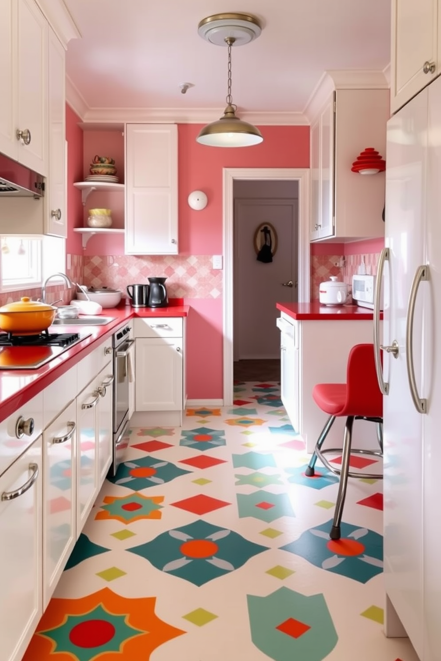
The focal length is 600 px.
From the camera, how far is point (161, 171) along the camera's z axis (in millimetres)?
4926

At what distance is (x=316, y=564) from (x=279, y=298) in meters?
5.41

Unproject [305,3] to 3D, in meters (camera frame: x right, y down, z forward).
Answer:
(0.43, -1.64, 3.03)

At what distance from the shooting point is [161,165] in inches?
194

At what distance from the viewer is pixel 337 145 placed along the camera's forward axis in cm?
414

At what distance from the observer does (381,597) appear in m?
2.14

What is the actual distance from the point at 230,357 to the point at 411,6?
374cm

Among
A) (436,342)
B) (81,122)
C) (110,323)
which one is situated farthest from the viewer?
(81,122)

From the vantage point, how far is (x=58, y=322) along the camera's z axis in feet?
11.7

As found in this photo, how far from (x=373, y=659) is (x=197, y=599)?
0.64m

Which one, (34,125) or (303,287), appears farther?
(303,287)

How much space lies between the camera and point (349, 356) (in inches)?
105

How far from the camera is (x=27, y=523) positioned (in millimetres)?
1620

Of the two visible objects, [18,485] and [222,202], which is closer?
[18,485]

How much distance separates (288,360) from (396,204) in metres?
2.56

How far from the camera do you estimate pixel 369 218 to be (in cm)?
412

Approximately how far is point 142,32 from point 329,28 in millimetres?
1032

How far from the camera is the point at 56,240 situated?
4367 millimetres

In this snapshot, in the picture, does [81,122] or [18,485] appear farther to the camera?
[81,122]

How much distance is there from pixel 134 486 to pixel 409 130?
92.9 inches

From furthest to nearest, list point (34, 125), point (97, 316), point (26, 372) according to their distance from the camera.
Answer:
point (97, 316) > point (34, 125) > point (26, 372)

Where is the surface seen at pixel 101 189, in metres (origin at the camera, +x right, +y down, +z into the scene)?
(-0.99, -1.18, 5.06)

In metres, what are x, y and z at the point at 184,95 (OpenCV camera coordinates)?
(-0.27, -1.77, 4.55)
